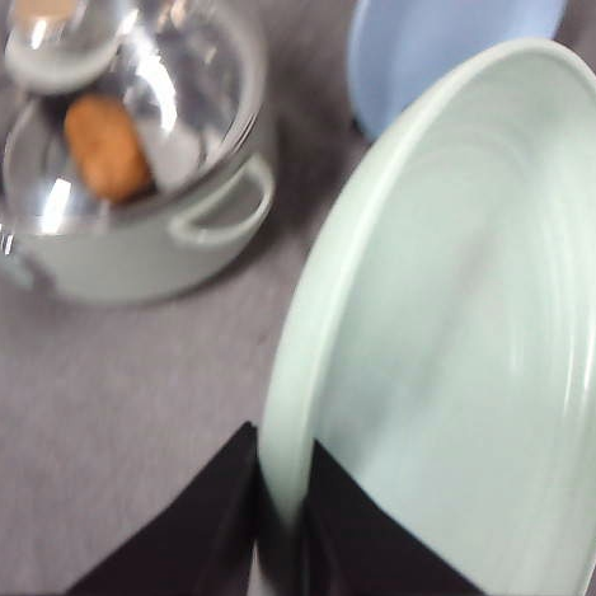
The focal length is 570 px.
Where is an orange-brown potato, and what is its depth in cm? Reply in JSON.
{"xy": [99, 127], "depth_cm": 40.8}
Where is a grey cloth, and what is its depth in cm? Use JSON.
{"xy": [28, 426], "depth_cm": 42.7}
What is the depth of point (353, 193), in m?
0.100
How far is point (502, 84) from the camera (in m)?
0.147
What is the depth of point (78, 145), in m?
0.407
